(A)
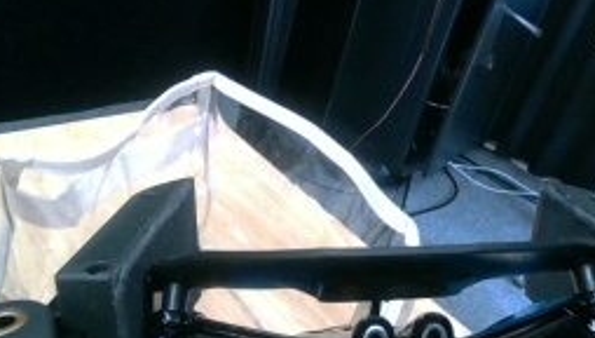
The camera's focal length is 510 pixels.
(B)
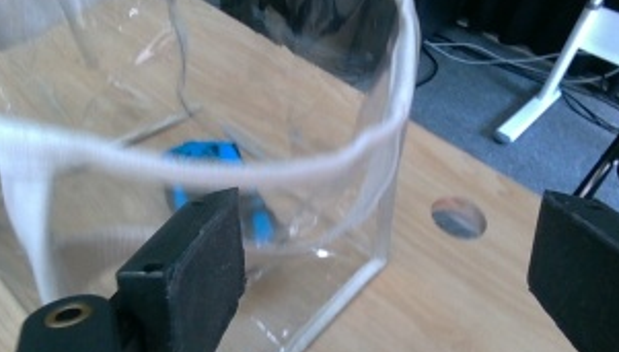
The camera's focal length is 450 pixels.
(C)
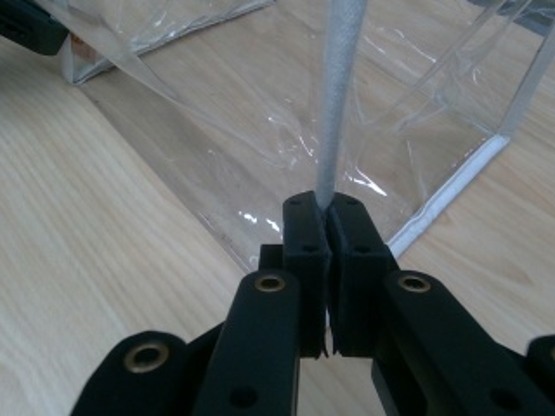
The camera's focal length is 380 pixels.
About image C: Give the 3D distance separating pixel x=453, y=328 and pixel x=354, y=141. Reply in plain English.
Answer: Best guess: 0.20 meters.
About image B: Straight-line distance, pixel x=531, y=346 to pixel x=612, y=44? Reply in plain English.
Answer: Estimated: 1.53 meters.
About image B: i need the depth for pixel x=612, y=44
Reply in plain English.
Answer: 1.43 meters.
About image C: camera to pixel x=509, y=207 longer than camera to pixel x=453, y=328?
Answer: Yes
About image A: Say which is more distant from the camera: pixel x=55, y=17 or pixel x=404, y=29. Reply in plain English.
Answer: Farther: pixel x=404, y=29
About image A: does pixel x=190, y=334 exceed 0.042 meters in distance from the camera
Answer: Yes
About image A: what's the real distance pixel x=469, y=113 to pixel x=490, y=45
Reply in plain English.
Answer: Roughly 0.33 meters.
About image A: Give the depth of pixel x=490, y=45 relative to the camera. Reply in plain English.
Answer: Close to 1.55 meters.
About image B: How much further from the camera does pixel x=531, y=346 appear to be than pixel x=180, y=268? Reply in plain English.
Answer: Close to 0.22 meters.
